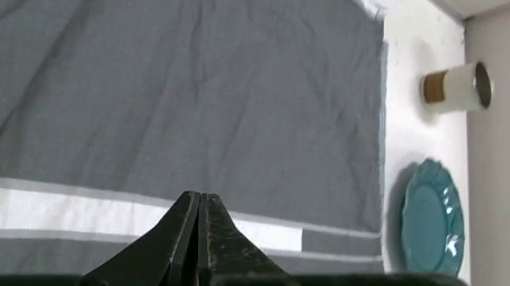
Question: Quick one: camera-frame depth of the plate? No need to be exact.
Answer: ~69 centimeters

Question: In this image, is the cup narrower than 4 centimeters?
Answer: nope

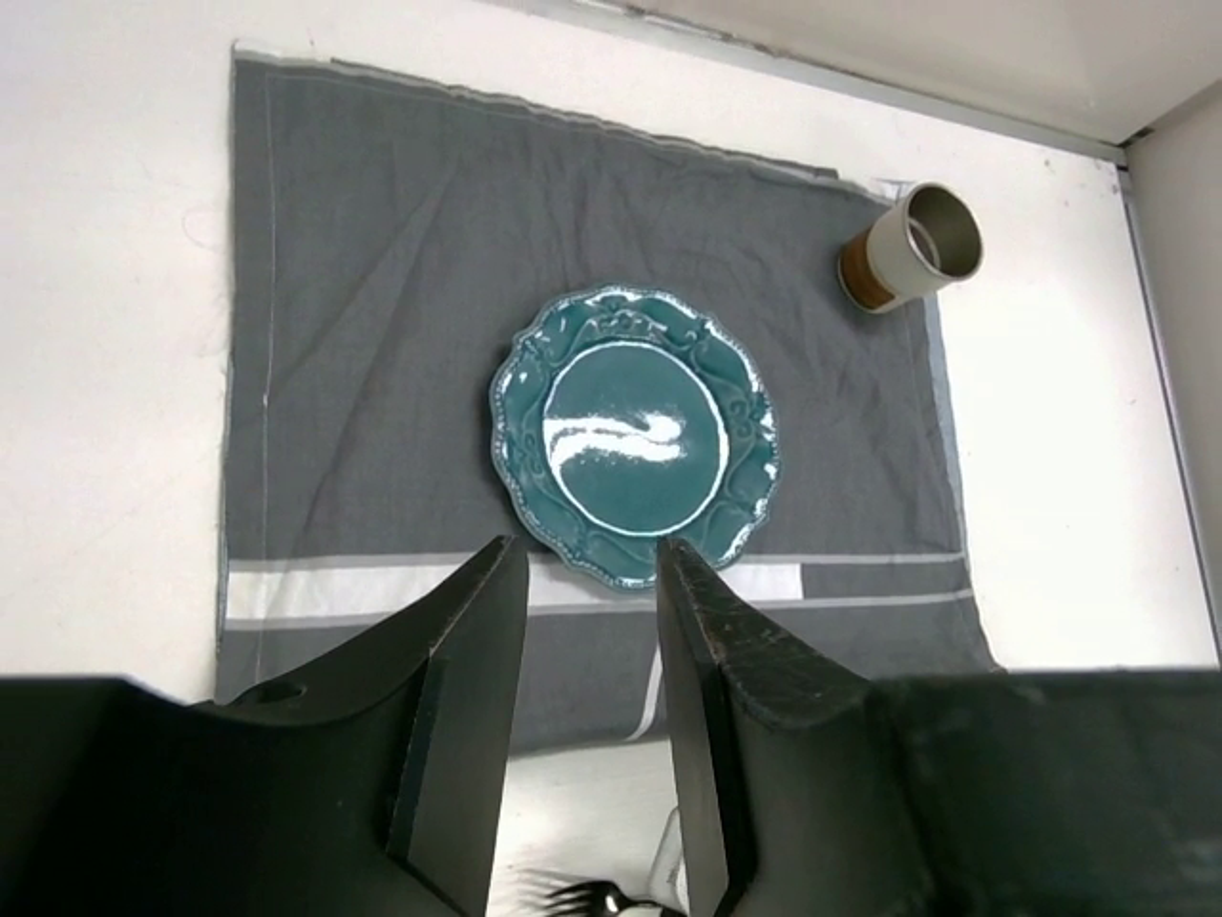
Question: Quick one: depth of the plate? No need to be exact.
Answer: ~50 centimeters

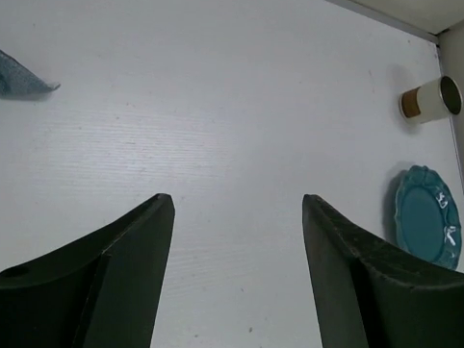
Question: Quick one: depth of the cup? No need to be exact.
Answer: ~66 centimeters

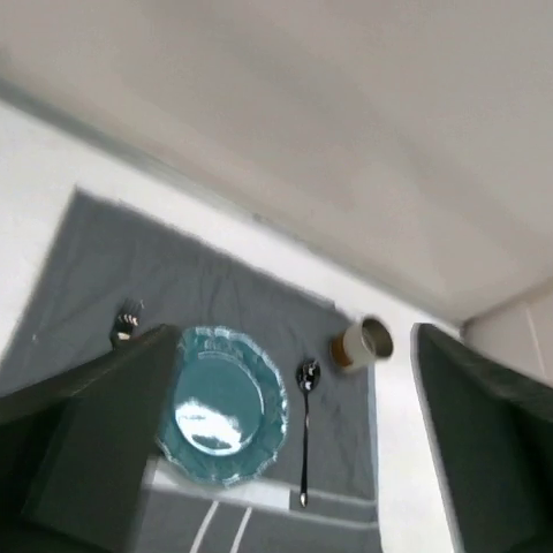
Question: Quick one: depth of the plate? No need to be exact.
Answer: ~58 centimeters

